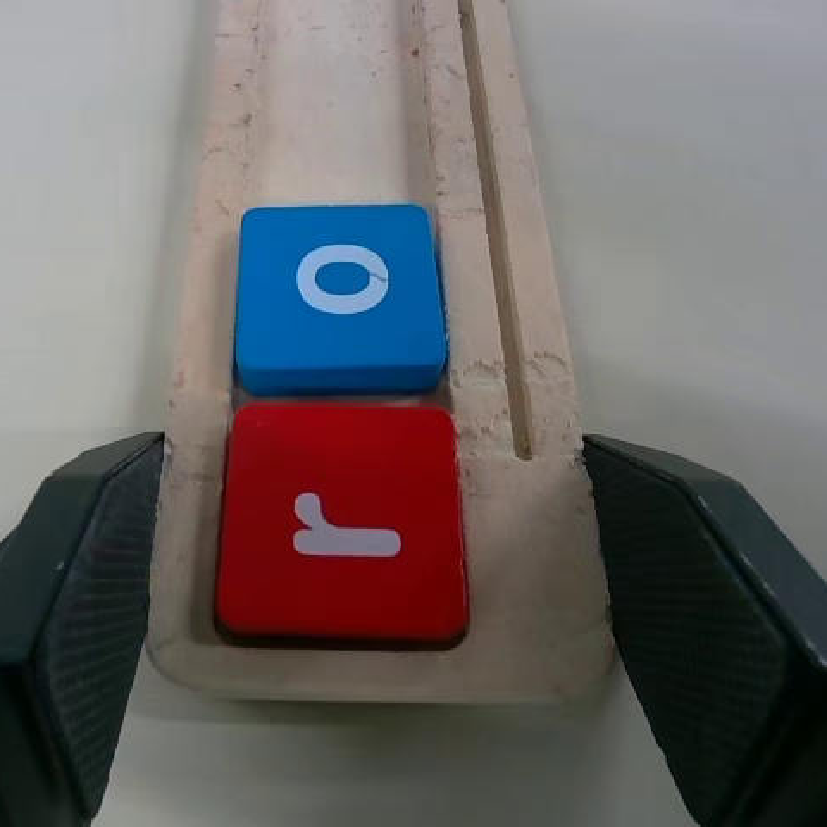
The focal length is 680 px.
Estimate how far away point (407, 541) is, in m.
0.084
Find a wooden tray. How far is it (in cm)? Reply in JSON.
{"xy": [347, 102], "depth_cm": 13.3}
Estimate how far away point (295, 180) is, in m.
0.125
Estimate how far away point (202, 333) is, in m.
0.106
